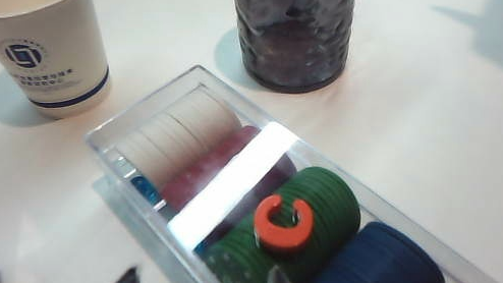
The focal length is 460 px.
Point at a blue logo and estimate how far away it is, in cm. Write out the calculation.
Position in the image: (23, 55)
Edges: (6, 55), (40, 55)
Apparent size = 40 − 6 = 34 px
Physical size ≈ 1.8 cm
Depth = focal length × physical size / apparent size = 460 × 1.8 / 34 = 24.4 cm
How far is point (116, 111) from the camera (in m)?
0.30
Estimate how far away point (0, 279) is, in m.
0.23
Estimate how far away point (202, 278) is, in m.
0.18
